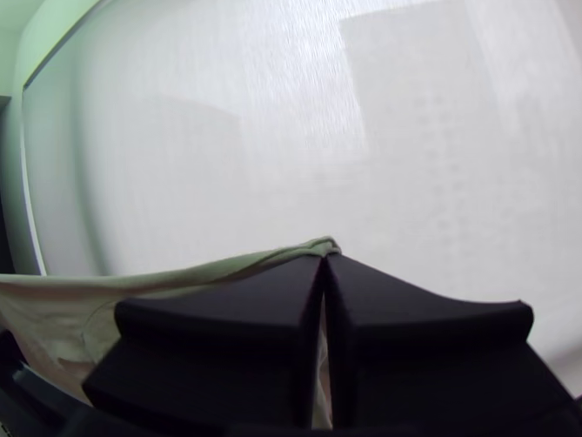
depth of pixel (552, 67) = 12 inches
depth at pixel (161, 144) = 22 inches
pixel (212, 50) depth value = 19 inches
true distance pixel (284, 342) to pixel (161, 144) = 24 inches
pixel (366, 128) depth estimate = 17 inches
